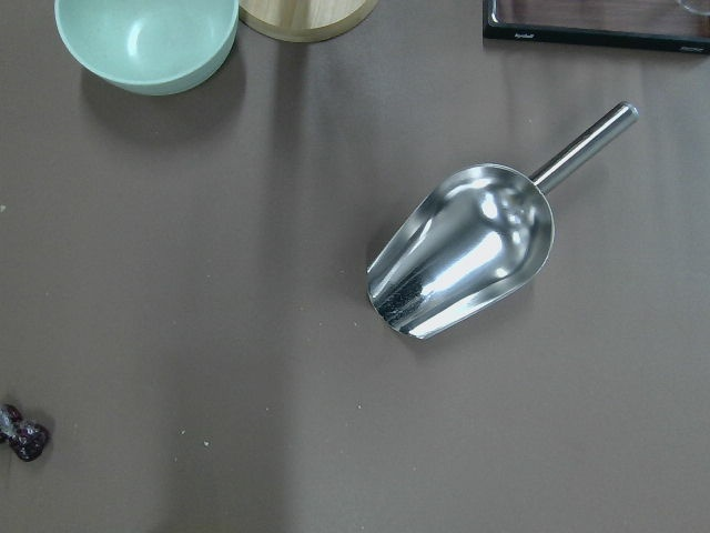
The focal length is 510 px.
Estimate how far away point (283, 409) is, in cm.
39.0
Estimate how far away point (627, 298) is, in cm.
41.2
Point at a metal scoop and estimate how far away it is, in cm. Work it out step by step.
Position in the image: (474, 241)
Endpoints: (480, 164), (539, 268)
Size in the image = sqrt((539 - 480)^2 + (268 - 164)^2) = 120 px
True size ≈ 8.9 cm
Depth = focal length * true size / size in the image = 510 * 8.9 / 120 = 37.8 cm
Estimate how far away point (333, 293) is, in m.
0.41
